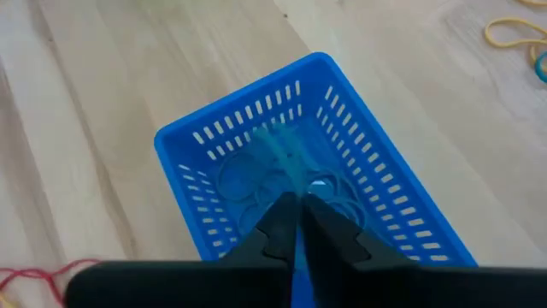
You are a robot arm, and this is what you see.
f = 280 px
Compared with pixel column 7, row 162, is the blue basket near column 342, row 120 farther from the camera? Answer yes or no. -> no
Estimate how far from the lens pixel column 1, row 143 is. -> ~0.218m
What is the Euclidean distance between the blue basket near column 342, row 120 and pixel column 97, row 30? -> ~0.233m
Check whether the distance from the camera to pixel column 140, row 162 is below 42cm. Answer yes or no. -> yes
